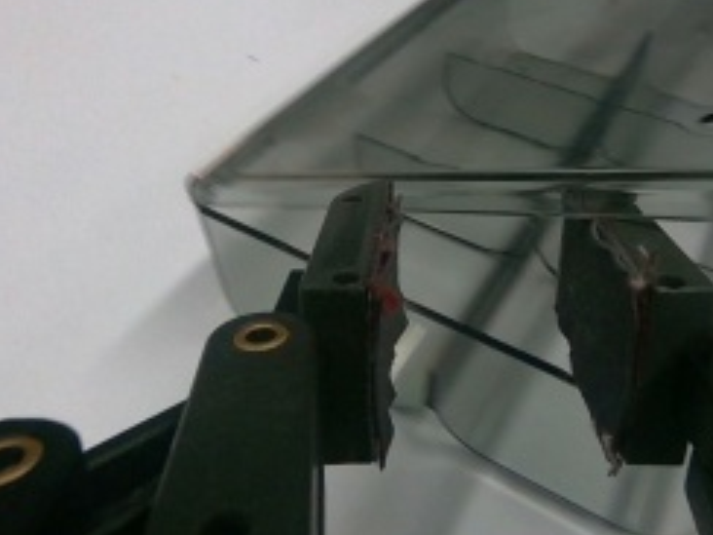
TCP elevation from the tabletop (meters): 0.06
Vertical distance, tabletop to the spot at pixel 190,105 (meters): 0.00
